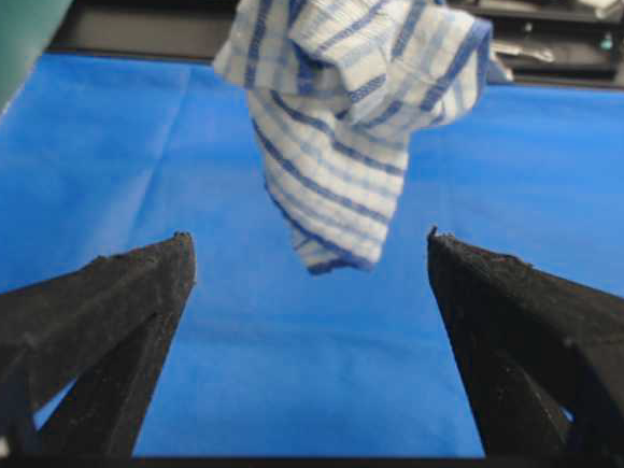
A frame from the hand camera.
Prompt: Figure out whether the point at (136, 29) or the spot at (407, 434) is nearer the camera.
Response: spot at (407, 434)

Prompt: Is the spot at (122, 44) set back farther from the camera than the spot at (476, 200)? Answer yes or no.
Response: Yes

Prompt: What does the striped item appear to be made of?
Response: It appears to be made of woven fabric.

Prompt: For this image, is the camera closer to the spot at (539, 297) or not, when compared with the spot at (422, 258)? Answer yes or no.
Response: Yes

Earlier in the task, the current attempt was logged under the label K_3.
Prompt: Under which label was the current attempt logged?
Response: The current attempt was logged under the label K_3.

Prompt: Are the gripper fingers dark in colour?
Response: Yes, they are dark.

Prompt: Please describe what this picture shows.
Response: A white cloth with blue stripes hangs against a bright blue surface, with two dark gripper fingers in the foreground.

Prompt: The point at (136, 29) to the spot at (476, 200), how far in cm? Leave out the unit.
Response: 49.0

